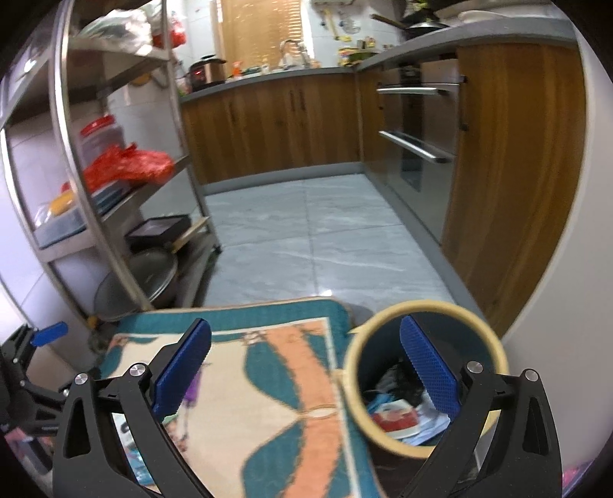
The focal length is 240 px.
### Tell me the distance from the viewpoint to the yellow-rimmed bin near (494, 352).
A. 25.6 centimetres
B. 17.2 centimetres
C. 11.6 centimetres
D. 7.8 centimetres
A. 25.6 centimetres

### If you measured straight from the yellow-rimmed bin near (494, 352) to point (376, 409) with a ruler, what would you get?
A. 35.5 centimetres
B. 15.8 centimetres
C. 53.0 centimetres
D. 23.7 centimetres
D. 23.7 centimetres

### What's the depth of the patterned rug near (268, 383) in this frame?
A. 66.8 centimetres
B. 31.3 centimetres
B. 31.3 centimetres

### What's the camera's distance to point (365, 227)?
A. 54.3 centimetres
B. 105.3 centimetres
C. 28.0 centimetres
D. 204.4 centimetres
B. 105.3 centimetres

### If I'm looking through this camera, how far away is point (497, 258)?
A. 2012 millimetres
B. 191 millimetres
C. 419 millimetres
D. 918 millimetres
C. 419 millimetres

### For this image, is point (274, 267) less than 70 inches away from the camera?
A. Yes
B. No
A. Yes

